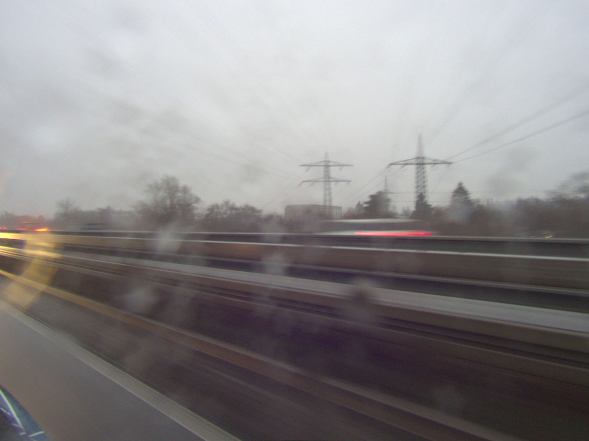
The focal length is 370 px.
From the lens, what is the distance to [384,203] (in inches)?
175

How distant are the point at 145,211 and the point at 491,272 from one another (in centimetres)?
7777

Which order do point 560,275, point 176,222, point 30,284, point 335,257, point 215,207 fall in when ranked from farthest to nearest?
point 215,207
point 176,222
point 30,284
point 335,257
point 560,275

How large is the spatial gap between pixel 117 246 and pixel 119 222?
45.9 m

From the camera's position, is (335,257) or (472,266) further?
(335,257)

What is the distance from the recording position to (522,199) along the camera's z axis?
3.36m

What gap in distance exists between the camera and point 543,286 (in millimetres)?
2451

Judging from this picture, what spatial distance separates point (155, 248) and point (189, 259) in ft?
6.37

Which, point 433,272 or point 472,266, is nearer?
point 472,266

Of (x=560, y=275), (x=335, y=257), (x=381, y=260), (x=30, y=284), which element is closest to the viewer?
(x=560, y=275)

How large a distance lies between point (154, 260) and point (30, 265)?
227 inches

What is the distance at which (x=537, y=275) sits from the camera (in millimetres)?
2435

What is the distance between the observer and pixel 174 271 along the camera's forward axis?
10558 millimetres

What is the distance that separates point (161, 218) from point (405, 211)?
137 feet

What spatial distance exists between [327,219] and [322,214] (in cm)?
15

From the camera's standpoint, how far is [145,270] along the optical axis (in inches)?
428

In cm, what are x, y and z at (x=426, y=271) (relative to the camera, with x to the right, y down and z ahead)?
(106, 39, 293)

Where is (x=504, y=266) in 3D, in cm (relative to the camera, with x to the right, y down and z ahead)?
(147, 32, 255)

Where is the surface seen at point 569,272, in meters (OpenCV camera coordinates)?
(1.74, 0.32, 2.31)

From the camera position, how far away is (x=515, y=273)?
8.23 ft

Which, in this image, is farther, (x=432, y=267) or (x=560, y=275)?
(x=432, y=267)

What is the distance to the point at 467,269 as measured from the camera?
8.94ft

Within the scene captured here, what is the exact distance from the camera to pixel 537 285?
247cm
